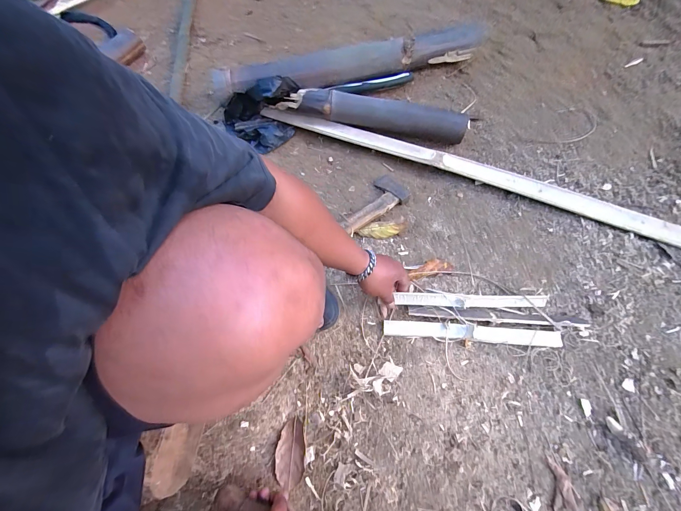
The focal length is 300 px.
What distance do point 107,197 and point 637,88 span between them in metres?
1.199

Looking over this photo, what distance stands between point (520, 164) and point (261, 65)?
0.693 m

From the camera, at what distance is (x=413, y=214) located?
0.667 metres

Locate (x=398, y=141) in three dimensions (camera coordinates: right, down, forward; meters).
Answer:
(0.141, -0.278, 0.719)

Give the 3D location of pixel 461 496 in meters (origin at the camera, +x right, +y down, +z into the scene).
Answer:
(0.193, 0.385, 0.471)

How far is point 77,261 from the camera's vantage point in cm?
13.6

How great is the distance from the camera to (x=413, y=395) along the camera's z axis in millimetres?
524

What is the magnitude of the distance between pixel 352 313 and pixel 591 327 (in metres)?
0.445

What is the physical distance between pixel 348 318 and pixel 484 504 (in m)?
0.359

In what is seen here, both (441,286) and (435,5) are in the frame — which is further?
(435,5)

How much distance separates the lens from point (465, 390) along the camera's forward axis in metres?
0.525

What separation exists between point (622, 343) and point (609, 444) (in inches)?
6.94

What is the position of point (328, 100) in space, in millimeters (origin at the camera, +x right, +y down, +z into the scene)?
(-29, -367, 701)

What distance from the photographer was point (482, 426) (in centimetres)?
50.2

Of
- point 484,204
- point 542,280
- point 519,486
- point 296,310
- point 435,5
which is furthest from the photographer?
point 435,5

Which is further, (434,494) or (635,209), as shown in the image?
(635,209)

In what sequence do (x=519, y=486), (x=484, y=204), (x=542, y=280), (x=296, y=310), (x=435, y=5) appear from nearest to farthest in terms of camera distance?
(x=296, y=310), (x=519, y=486), (x=542, y=280), (x=484, y=204), (x=435, y=5)

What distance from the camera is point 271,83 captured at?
0.635 meters

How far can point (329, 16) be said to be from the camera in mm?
991

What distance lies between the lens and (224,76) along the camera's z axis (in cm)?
75.5

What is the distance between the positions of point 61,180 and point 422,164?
0.685m

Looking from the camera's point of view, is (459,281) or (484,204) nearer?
(459,281)

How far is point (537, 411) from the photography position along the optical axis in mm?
511
